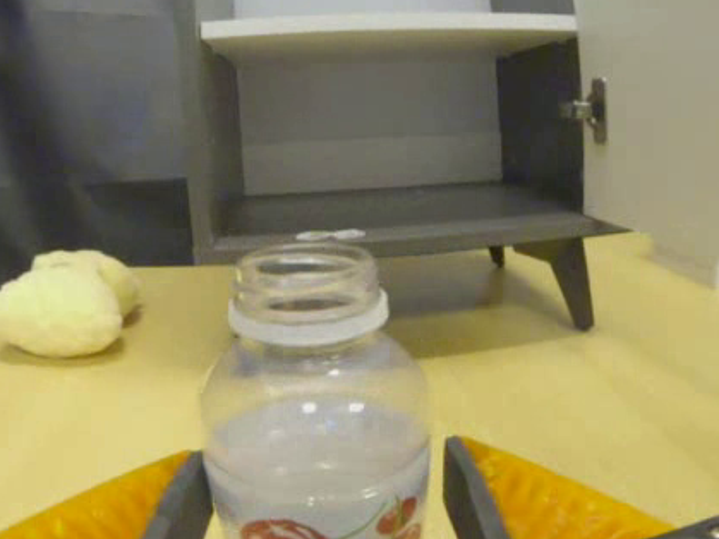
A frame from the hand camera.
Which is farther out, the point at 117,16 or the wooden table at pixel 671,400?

The point at 117,16, by depth.

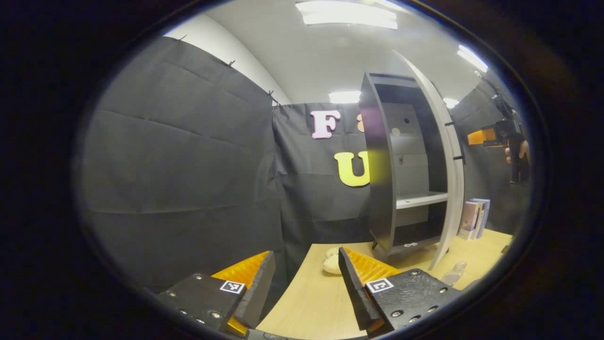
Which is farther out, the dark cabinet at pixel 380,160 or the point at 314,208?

The point at 314,208, by depth.

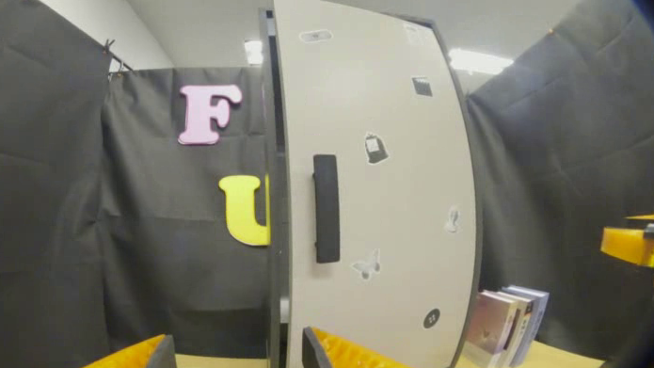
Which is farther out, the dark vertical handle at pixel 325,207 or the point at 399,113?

The point at 399,113, by depth.

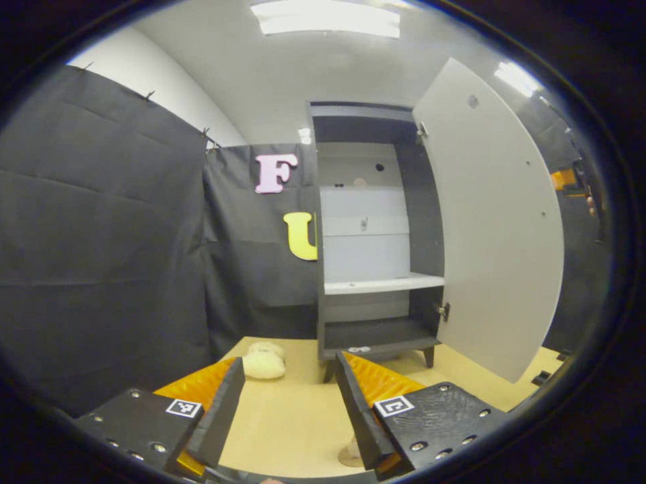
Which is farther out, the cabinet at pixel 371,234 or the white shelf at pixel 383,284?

The cabinet, by depth.

